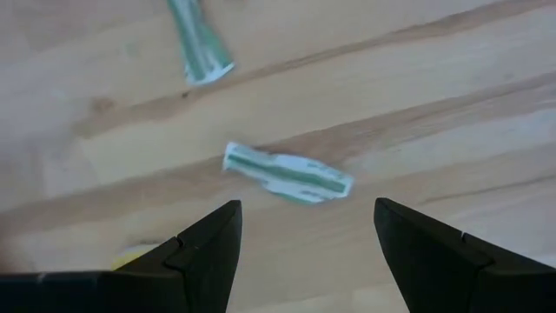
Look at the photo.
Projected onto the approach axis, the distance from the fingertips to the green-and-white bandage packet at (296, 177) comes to 8 centimetres.
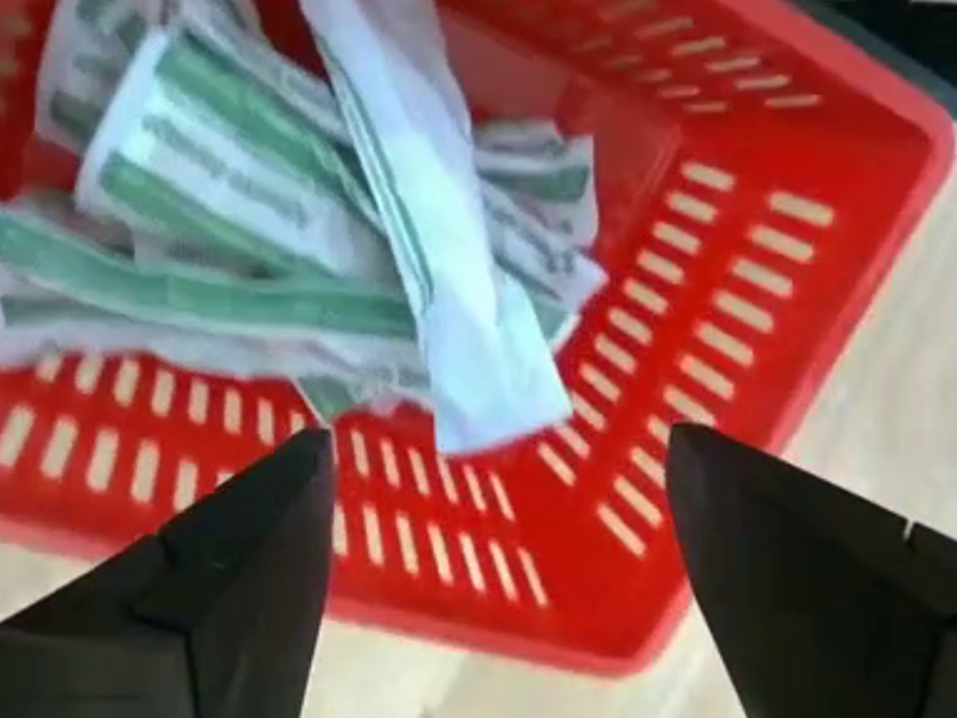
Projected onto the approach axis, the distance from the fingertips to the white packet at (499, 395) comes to 2 centimetres.
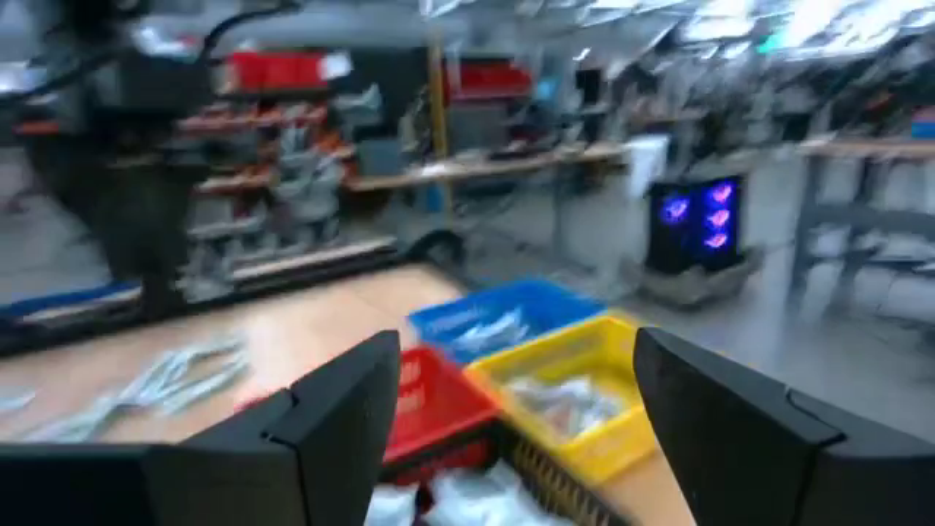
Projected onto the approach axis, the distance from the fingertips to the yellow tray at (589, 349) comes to 27 centimetres.
